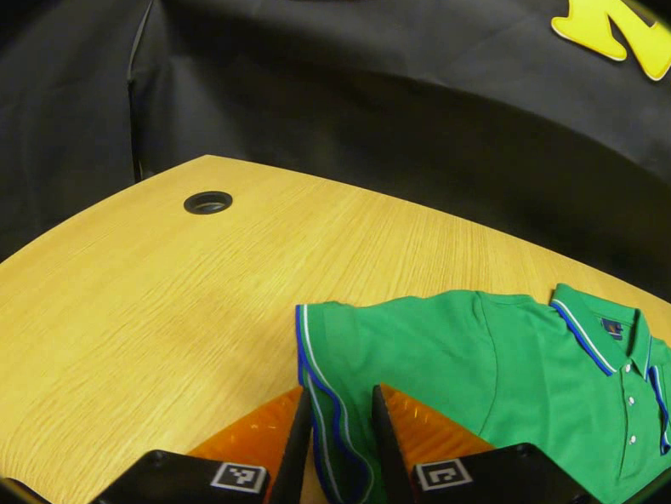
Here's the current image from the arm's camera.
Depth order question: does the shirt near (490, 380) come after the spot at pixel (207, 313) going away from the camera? No
